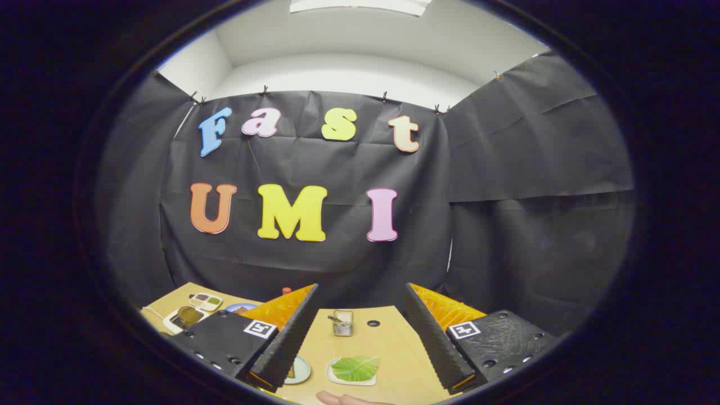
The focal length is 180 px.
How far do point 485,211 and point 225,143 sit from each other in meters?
1.461

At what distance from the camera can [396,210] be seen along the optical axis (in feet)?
3.042

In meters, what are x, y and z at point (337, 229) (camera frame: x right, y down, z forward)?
(-0.135, 0.134, 0.877)

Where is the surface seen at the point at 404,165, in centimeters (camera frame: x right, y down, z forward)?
(21.6, -25.3, 95.5)

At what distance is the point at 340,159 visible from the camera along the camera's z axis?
2.978ft

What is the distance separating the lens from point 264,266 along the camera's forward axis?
0.770m

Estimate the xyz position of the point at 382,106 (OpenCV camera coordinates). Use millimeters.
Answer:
(111, -725, 985)

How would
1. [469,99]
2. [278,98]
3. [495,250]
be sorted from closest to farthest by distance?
[495,250] < [469,99] < [278,98]

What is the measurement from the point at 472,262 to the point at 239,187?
1283 millimetres

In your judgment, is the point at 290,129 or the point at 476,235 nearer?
the point at 476,235

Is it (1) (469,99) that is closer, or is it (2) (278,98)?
(1) (469,99)

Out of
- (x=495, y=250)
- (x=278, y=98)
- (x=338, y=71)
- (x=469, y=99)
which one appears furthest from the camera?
(x=338, y=71)

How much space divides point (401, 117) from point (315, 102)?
53.8 centimetres

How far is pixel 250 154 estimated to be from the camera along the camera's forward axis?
2.606 ft

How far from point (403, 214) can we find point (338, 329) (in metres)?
0.701

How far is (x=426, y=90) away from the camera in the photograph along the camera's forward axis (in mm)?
1018

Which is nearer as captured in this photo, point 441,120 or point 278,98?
point 278,98

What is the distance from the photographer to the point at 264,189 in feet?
2.658

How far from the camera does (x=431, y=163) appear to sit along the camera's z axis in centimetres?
98.1

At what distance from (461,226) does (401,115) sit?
0.838 m

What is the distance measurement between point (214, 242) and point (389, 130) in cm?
123.0

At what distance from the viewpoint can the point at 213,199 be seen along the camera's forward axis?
717 millimetres

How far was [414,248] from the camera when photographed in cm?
93.6
